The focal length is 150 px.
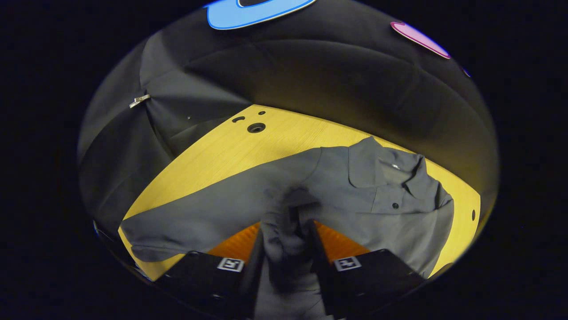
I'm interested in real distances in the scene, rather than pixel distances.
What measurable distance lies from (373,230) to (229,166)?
311 mm

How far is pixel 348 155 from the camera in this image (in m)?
0.27

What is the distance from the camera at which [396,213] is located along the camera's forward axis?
0.18 meters

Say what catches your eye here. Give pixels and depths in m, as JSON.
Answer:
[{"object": "grey shirt", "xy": [354, 209], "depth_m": 0.200}, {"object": "yellow table", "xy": [230, 151], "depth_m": 0.334}]

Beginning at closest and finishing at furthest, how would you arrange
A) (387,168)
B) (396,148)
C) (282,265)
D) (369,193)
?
(282,265), (369,193), (387,168), (396,148)

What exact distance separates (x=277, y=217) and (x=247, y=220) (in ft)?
0.16

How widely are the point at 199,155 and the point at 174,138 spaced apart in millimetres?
340

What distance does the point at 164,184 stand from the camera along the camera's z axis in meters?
0.27

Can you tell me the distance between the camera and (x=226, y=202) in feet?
0.70

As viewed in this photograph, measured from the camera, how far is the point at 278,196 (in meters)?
0.22

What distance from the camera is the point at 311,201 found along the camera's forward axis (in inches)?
8.39

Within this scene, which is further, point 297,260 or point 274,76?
point 274,76

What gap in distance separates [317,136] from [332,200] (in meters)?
0.20

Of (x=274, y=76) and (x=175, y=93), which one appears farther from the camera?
(x=175, y=93)

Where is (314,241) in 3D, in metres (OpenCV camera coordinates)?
(0.024, 0.072, 0.099)

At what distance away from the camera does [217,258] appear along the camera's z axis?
0.205 ft

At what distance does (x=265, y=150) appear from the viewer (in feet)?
1.07

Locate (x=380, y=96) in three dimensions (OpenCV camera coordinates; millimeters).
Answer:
(194, -155, 209)
